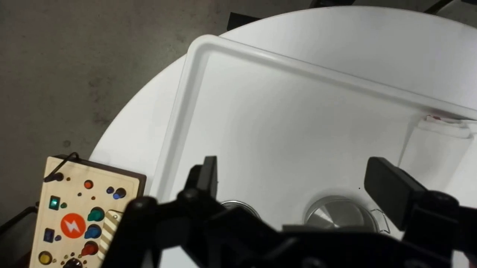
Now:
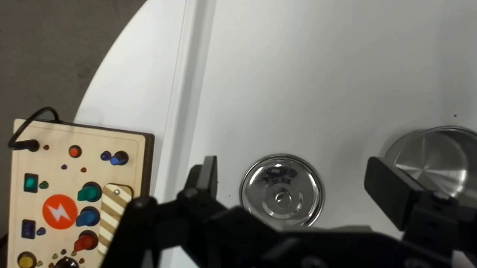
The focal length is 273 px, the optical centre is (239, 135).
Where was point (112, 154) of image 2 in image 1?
[115, 189]
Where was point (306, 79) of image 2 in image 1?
[258, 150]
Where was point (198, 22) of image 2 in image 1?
[185, 103]
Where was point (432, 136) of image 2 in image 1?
[342, 202]
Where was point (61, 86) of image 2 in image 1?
[74, 92]
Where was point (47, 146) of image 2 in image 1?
[68, 178]
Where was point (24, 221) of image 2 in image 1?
[46, 229]
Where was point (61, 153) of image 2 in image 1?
[78, 184]
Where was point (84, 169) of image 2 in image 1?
[93, 198]
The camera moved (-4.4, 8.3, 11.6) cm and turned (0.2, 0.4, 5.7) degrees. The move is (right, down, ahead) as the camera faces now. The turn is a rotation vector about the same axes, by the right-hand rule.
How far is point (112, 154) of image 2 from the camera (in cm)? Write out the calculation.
Match in image 1: (115, 189)
Lens distortion: small
With the camera's turn undone = (115, 189) rotated by (-0.2, -0.4, -5.7) degrees = (119, 202)
Disparity in y = 202 − 154 = 48 px
Pixels from centre = 202 − 135 = 67 px
Depth = (focal length × move down − pixels from centre × move ahead) ÷ disparity = (273 × 8.3 − 67 × 11.6) ÷ 48 = (2265.9 − 777.2) ÷ 48 = 1488.7 ÷ 48 = 31.0 cm
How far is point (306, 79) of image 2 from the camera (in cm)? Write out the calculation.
Match in image 1: (258, 150)
Lens distortion: small
With the camera's turn undone = (258, 150) rotated by (-0.2, -0.4, -5.7) degrees = (258, 149)
Disparity in y = 149 − 79 = 70 px
Pixels from centre = 149 − 135 = 14 px
Depth = (focal length × move down − pixels from centre × move ahead) ÷ disparity = (273 × 8.3 − 14 × 11.6) ÷ 70 = (2265.9 − 162.4) ÷ 70 = 2103.5 ÷ 70 = 30.1 cm
